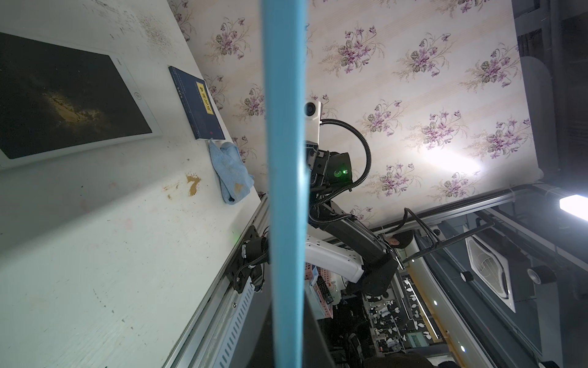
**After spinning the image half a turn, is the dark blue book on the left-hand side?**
no

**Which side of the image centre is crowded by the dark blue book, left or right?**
left

